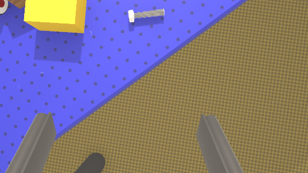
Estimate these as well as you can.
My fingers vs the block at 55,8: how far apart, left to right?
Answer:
left: 5.7 centimeters
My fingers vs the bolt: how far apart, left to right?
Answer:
right: 1.5 centimeters
